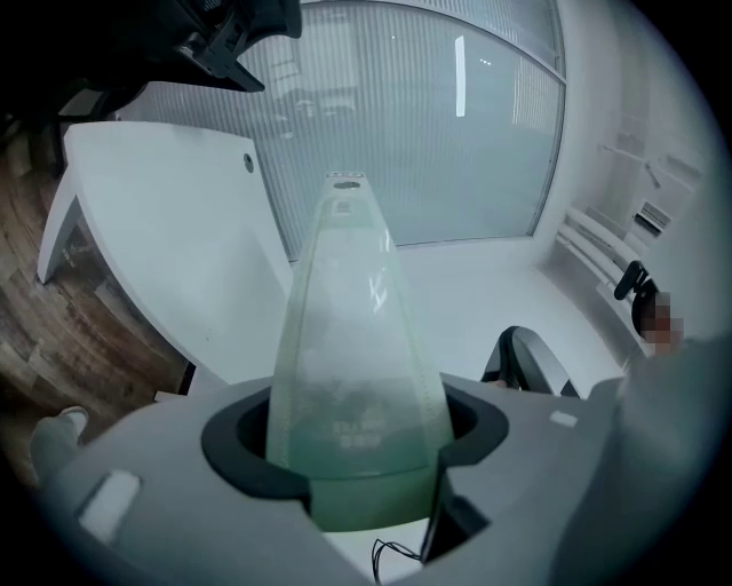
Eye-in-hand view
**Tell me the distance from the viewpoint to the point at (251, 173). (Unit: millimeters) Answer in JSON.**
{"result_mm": 419}

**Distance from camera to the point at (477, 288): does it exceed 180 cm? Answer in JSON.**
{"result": false}

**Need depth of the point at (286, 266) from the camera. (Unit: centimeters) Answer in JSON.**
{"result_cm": 75.2}

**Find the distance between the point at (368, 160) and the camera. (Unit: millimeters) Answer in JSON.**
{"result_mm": 556}

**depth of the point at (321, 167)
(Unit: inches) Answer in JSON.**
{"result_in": 21.7}

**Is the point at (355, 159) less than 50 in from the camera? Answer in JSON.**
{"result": true}

